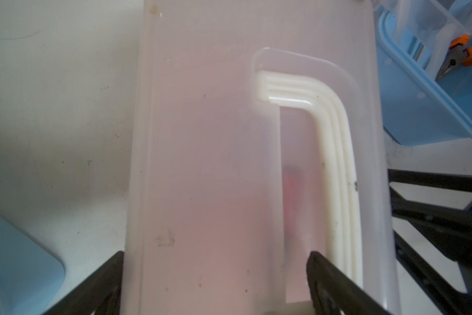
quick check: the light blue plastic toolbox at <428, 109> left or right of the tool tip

right

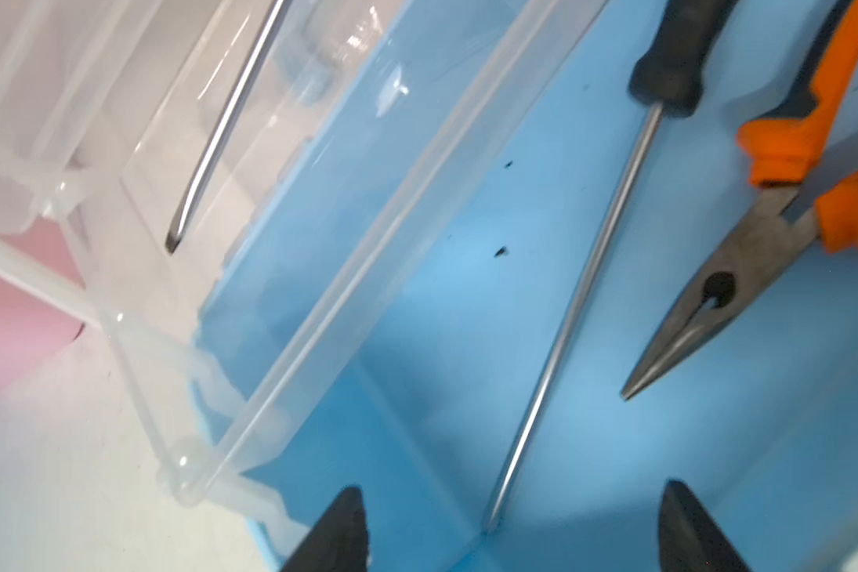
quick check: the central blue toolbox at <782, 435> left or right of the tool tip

right

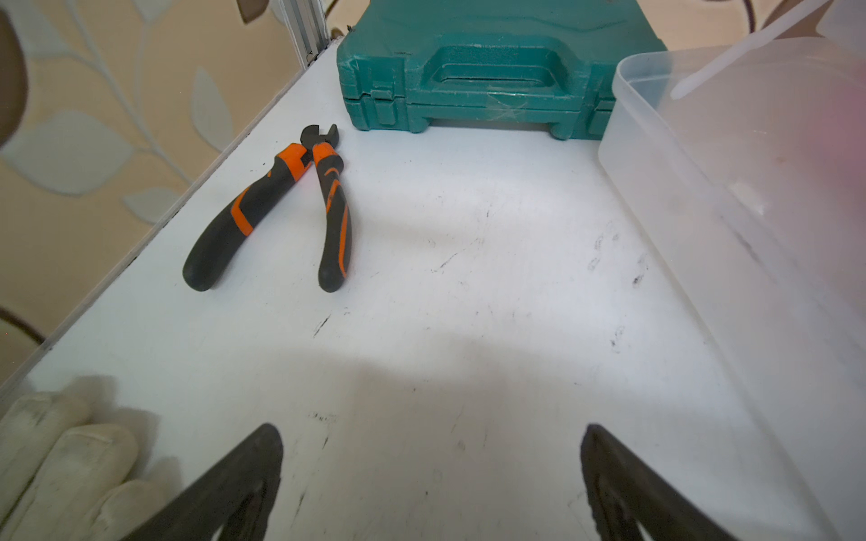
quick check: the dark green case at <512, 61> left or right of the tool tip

right

